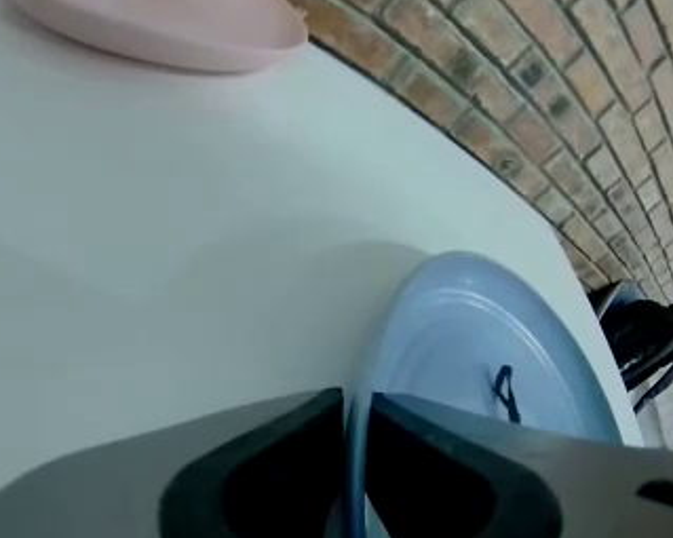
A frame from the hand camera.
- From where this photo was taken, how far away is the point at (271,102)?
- 20.1 cm
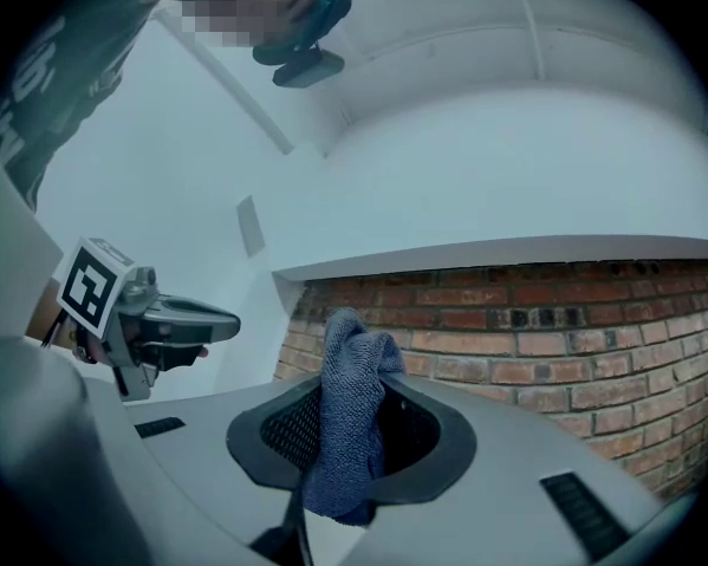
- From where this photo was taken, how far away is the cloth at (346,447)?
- 7.4 cm
